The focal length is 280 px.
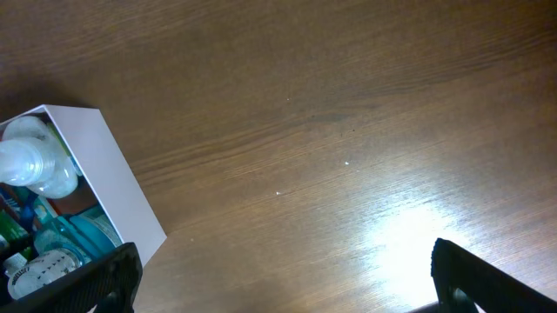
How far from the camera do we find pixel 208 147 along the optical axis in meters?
0.370

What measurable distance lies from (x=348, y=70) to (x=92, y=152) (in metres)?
0.318

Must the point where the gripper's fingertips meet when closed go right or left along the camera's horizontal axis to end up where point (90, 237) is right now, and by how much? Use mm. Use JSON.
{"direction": "left", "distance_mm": 176}

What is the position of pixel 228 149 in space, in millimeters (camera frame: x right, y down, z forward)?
(-63, -7, 372)

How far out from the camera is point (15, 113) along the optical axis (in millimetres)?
352

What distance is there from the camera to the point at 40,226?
29.2 cm

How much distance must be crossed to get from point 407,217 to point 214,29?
1.192ft

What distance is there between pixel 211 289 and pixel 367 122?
316 millimetres

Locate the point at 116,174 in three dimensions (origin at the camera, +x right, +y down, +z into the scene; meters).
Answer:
(-0.185, 0.022, 0.326)

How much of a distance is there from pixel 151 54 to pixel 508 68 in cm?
47.4

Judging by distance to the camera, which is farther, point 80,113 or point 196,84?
point 196,84

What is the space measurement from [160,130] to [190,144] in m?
0.041

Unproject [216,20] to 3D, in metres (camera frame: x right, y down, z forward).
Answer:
(-0.075, -0.170, 0.353)

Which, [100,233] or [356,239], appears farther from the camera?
[356,239]

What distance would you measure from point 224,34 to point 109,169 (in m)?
0.212

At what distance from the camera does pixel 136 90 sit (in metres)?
0.357

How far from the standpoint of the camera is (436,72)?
376 millimetres

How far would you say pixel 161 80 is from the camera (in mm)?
357

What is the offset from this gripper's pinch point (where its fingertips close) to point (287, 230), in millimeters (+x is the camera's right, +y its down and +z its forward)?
(16, 69, 295)

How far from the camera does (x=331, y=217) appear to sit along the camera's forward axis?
39.1 centimetres

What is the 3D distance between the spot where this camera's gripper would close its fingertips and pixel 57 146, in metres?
0.267

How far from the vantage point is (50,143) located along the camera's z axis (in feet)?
0.838

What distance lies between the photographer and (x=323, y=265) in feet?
1.309

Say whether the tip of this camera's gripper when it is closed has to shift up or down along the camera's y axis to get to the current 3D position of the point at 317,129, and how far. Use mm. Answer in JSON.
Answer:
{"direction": "up", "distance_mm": 69}

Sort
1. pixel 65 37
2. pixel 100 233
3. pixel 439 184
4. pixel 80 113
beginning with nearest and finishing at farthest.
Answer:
1. pixel 100 233
2. pixel 80 113
3. pixel 65 37
4. pixel 439 184

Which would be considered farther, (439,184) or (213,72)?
(439,184)

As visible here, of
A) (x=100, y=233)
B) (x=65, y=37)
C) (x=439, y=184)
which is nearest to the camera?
(x=100, y=233)
